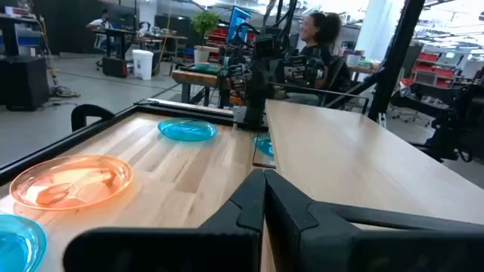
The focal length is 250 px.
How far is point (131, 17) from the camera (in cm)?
500.6
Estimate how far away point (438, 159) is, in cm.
77.0
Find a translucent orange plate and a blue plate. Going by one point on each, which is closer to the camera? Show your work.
Translucent orange plate: at (71, 182), depth ≈ 39.4 cm
Blue plate: at (187, 129), depth ≈ 66.9 cm
Comparison: 39.4 < 66.9
Answer: translucent orange plate
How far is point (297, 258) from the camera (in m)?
0.06
